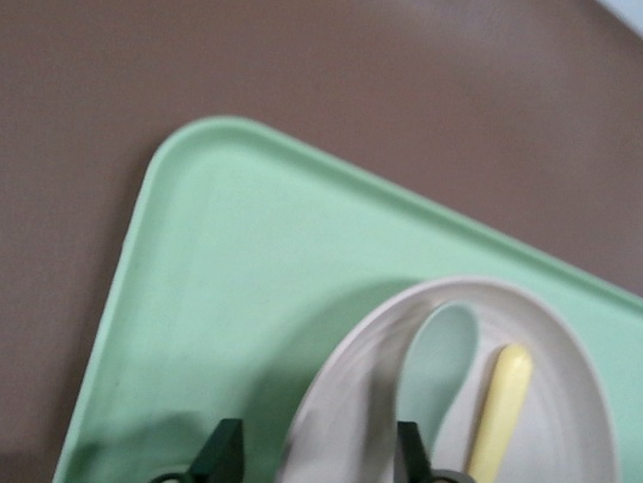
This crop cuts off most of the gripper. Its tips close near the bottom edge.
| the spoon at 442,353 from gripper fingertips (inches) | 3 |
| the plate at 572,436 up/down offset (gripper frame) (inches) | down: 1 |
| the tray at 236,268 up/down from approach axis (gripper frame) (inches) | up: 3 |
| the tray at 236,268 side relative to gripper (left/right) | left |
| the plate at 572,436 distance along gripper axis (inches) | 3 |
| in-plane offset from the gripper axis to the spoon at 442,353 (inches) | right: 2, up: 1 |
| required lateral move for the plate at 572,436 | right |
